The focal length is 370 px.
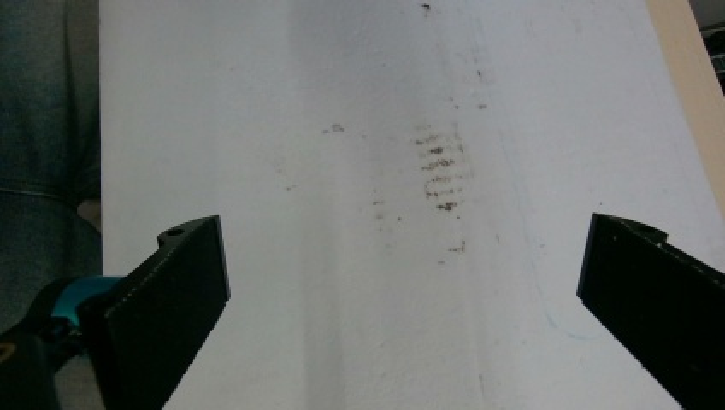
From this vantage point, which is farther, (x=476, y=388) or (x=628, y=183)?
(x=628, y=183)

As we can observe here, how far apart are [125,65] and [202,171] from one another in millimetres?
97

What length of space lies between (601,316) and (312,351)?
7.60 inches

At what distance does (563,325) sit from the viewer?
0.286 meters

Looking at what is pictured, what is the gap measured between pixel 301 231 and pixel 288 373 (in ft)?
0.307

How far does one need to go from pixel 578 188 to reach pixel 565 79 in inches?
4.13

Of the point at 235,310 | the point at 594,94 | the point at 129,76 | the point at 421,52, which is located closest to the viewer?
the point at 235,310

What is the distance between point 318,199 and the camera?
0.890 ft

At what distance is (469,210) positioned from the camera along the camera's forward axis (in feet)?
0.958

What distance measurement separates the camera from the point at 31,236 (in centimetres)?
30.3

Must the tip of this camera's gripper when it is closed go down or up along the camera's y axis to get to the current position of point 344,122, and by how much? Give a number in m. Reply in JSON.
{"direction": "up", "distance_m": 0.070}

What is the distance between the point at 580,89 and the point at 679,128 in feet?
0.357

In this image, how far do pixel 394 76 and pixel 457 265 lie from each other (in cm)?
16.1

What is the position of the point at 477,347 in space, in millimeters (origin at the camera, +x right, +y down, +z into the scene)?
(84, 104, 269)

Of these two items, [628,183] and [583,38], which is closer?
[628,183]

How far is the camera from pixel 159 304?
0.229ft

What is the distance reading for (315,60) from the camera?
0.296m

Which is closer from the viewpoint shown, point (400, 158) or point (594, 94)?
point (400, 158)

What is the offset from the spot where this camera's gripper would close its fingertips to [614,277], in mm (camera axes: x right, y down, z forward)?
(51, 11, -25)

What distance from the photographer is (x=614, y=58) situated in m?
0.358

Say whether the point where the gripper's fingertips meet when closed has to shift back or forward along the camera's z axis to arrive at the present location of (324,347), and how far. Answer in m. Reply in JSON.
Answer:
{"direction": "forward", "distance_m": 0.136}

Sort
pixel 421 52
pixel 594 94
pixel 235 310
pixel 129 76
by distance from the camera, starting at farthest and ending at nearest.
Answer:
pixel 594 94, pixel 421 52, pixel 129 76, pixel 235 310

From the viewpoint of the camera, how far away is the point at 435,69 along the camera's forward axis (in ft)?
1.035

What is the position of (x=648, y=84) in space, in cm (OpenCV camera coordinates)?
(27.9, -11.7, 35.9)

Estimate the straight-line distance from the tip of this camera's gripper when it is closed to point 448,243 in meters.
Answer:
0.181

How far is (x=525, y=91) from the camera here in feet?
1.079

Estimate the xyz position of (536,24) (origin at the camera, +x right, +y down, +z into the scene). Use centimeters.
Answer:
(16.4, -17.0, 34.8)
